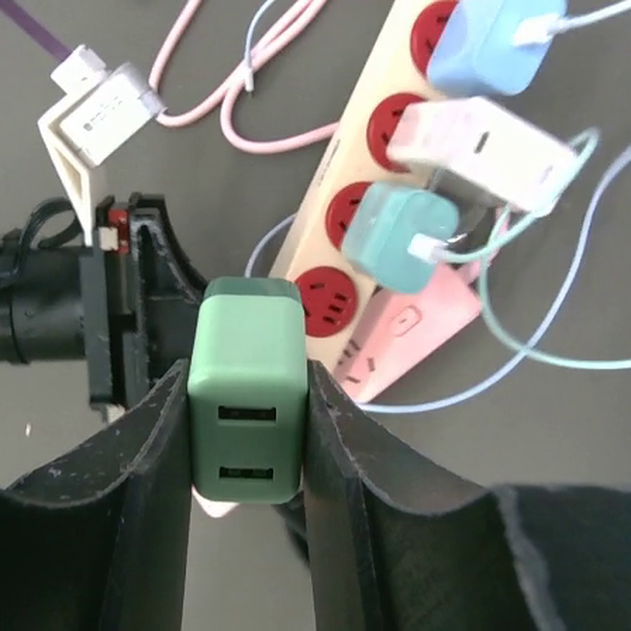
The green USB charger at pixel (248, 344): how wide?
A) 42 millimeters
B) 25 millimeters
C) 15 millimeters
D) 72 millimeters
B
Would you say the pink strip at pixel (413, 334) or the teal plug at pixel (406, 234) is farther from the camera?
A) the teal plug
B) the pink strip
B
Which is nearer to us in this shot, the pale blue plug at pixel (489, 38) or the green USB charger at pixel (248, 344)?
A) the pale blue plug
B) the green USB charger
B
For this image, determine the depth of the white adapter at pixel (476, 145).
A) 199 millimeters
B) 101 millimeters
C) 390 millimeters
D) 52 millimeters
A
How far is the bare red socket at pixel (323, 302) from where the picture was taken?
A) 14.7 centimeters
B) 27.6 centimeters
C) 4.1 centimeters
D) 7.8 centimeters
B
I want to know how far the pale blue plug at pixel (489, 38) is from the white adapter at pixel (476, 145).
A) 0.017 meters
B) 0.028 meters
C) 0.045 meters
C
